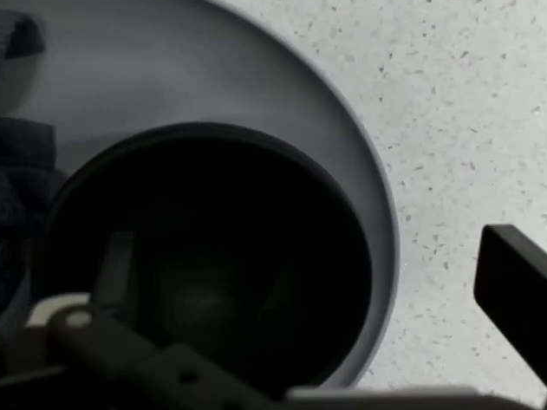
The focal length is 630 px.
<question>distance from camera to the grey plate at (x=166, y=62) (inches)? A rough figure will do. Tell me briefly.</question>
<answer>Approximately 10 in.</answer>
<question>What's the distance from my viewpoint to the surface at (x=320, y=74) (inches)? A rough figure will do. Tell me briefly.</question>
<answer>About 10 in.</answer>
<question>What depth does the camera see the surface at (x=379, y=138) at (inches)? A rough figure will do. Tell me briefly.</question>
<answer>Depth: 11 in.</answer>
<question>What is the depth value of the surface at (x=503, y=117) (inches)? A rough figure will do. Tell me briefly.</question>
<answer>Depth: 11 in.</answer>
